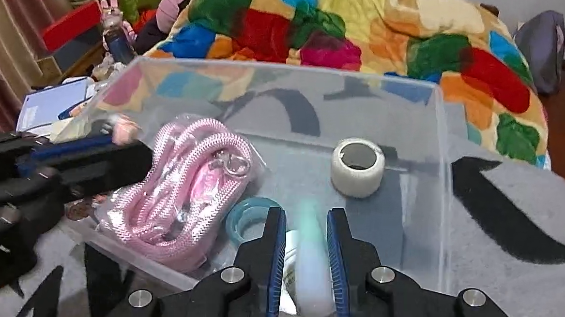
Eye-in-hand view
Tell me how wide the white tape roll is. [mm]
37
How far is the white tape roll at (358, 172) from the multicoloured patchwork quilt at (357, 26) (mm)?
598
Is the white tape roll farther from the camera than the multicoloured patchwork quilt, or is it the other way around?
multicoloured patchwork quilt
